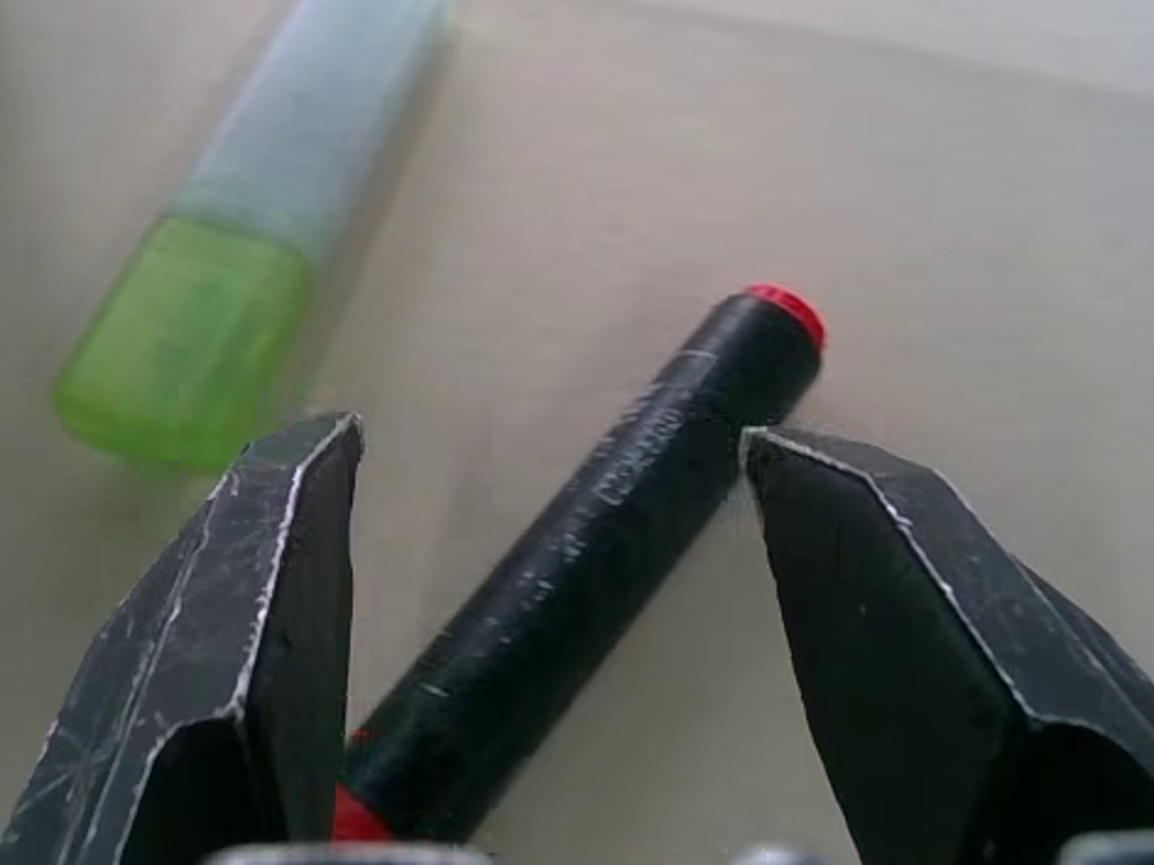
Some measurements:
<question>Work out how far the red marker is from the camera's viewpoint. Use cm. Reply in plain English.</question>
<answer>The camera sees the red marker at a depth of 12.0 cm.</answer>
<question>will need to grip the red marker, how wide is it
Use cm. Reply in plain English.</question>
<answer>To grasp the red marker, the gripper must open about 1.7 cm.</answer>
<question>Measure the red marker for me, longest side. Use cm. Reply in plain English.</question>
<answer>Along its longest axis, the red marker measures 8.6 cm.</answer>
